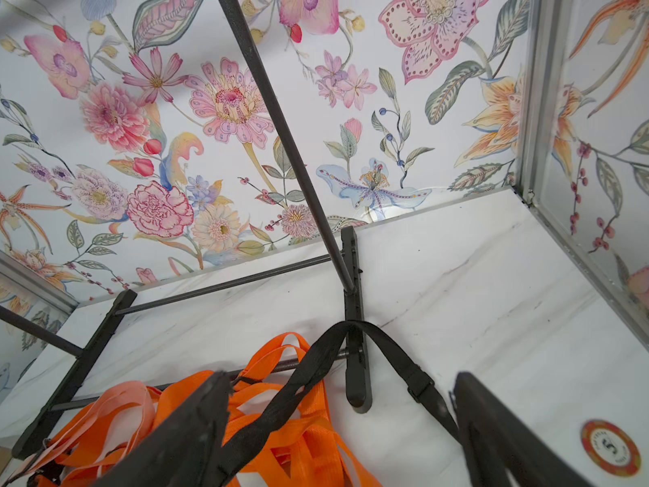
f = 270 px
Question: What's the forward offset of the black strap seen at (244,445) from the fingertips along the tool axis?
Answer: The black strap seen at (244,445) is 0.093 metres ahead.

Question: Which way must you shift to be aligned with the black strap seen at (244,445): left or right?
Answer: Left, as far as I can tell.

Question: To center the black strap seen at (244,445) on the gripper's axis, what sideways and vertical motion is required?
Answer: The alignment correction needed for the black strap seen at (244,445) in the gripper's frame is 0.097 metres left and 0.212 metres down.

